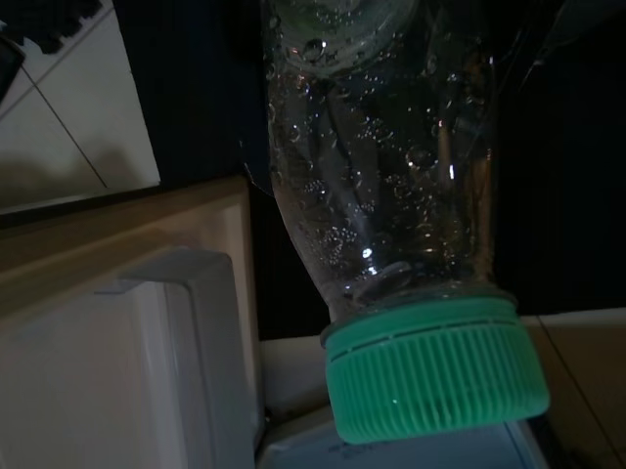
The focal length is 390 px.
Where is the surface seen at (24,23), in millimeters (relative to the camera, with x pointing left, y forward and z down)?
(526, 699, -393)

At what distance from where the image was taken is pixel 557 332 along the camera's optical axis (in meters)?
0.690

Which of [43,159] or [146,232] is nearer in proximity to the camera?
[146,232]

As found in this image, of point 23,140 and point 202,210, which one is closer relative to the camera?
point 202,210

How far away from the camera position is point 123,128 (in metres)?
0.767

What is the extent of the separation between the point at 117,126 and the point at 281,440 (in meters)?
0.701

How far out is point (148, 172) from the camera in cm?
77.7

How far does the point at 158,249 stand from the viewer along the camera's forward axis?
14.00 inches

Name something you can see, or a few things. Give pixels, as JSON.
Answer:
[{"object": "green-capped bottle", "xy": [390, 196]}]

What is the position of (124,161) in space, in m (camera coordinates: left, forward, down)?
(0.386, 0.783, -0.160)

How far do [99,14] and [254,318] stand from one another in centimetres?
64.0

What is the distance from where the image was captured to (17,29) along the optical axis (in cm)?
70.6

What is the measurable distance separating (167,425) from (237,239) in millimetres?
307

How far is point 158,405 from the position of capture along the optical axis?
41.8 centimetres

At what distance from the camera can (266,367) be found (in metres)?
0.802

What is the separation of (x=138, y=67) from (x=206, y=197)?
378 mm

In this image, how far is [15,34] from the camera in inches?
28.39

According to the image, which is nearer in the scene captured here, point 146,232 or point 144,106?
point 146,232
